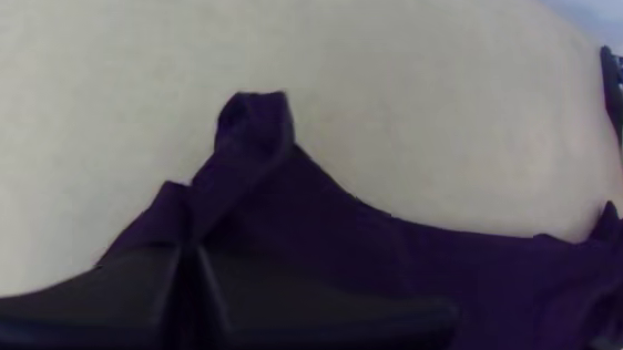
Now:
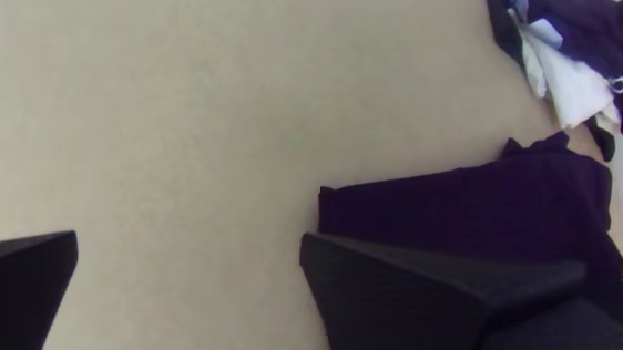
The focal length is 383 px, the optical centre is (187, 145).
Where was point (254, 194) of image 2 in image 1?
[475, 200]
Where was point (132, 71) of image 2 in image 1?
[388, 52]
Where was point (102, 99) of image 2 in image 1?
[364, 72]
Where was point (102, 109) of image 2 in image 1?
[365, 83]
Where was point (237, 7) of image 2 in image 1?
[459, 18]
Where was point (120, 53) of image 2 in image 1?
[375, 29]
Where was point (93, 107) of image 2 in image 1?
[357, 79]
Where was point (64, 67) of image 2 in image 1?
[323, 24]
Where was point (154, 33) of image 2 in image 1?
[402, 20]
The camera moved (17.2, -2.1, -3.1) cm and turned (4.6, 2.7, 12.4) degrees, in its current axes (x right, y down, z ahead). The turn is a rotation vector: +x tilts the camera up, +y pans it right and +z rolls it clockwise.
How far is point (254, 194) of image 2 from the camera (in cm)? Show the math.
In image 1: (475, 200)
Lens distortion: too large to triangulate
Estimated depth: about 27.4 cm
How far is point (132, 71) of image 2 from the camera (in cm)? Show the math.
In image 1: (388, 52)
Lens distortion: too large to triangulate
Estimated depth: about 30.6 cm
